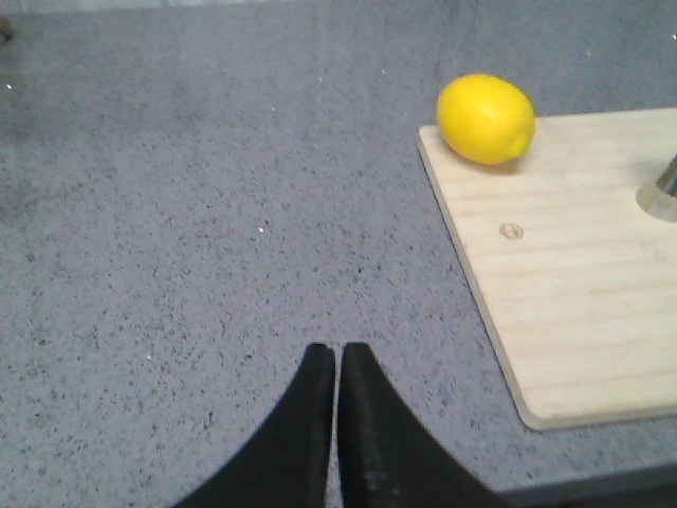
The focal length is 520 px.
1. Could you estimate how far point column 365, row 183 is from the camera?
a. 10.7 in
b. 51.2 in
c. 18.0 in
d. 30.4 in
c
2. Camera distance of point column 577, row 59?
a. 24.1 in
b. 36.2 in
a
3. Depth-wise, how much farther is point column 360, row 60 than point column 94, row 128?
a. 2.0 in
b. 1.1 in
c. 3.7 in
c
4. What's the camera depth reading for point column 471, row 130?
a. 24.1 in
b. 16.2 in
b
5. Looking at this photo, what's the depth of point column 486, row 489?
a. 2.6 in
b. 9.2 in
c. 1.4 in
d. 4.9 in
a
6. Estimate the distance between the camera and point column 90, row 328.
a. 14.0 in
b. 3.6 in
c. 7.1 in
a
7. If you measured straight from point column 360, row 60 to point column 471, row 130 with a ruler, what would you get?
a. 6.1 in
b. 9.7 in
b
